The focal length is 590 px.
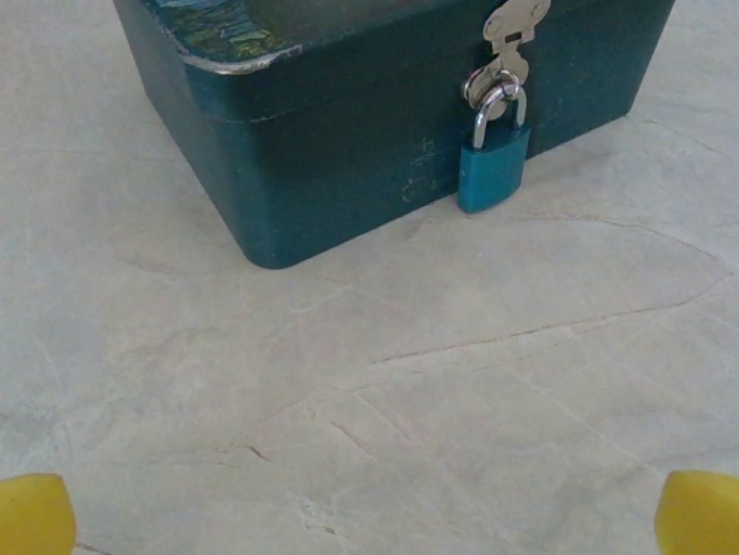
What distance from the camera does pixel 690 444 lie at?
151 millimetres

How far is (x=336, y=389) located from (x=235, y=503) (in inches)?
1.55

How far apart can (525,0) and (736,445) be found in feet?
0.422

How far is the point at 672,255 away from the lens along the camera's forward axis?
7.50 inches

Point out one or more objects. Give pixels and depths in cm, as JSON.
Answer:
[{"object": "small teal padlock", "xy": [492, 173], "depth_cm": 19.0}, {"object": "silver hasp", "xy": [516, 21], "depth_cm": 15.8}, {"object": "dark-blue box", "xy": [338, 134], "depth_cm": 15.7}]

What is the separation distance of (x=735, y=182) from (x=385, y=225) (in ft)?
0.420

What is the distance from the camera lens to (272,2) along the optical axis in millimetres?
142

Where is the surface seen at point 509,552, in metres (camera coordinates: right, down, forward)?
(0.033, 0.064, 0.136)

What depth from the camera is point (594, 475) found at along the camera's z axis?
0.481ft

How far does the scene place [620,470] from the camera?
14.7cm

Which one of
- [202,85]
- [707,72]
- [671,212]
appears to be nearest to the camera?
[202,85]

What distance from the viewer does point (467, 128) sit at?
0.604 ft

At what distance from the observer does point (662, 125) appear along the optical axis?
0.230m

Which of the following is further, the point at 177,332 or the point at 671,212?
the point at 671,212

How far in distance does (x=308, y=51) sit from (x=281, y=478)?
103mm

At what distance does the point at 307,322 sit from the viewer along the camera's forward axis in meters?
0.175

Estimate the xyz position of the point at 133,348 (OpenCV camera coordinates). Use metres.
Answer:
(-0.069, 0.021, 0.169)

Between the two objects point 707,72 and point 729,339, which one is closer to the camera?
point 729,339
